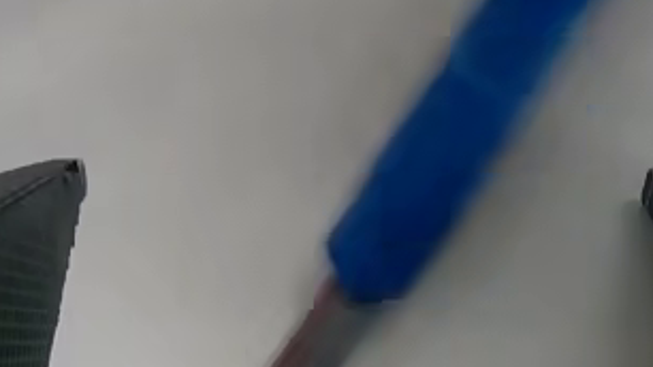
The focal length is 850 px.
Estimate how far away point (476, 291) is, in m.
0.099
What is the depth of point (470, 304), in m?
0.098
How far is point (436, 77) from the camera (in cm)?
11.0
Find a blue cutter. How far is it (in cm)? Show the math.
Location: (429, 171)
Edge pixels: (469, 22), (548, 73)
Size in the image = sqrt((548 - 469)^2 + (73 - 22)^2) = 94 px
Actual size ≈ 1.2 cm
Distance = focal length * actual size / size in the image = 850 * 1.2 / 94 = 10.9 cm
